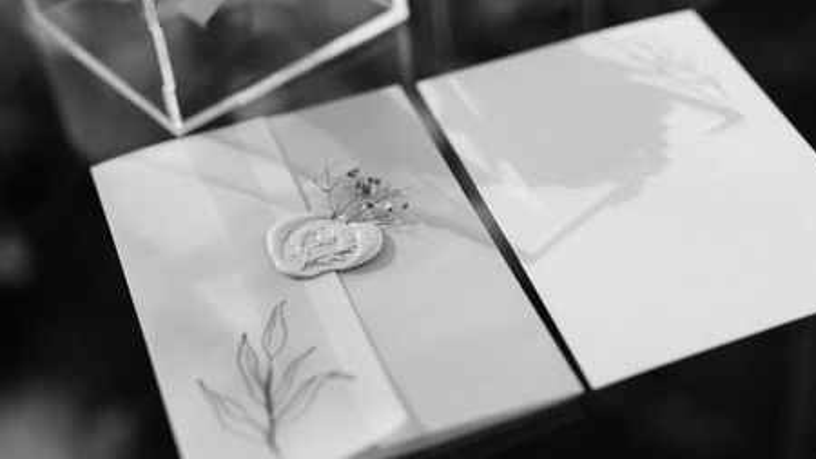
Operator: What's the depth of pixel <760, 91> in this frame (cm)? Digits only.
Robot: 70.4
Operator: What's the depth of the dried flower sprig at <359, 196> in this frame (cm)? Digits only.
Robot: 66.4
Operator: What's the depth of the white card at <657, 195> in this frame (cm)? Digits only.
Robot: 66.3
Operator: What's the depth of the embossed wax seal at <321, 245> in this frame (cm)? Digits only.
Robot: 64.1
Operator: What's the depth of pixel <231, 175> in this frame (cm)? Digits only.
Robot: 67.6
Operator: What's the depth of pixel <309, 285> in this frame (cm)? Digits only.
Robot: 63.2
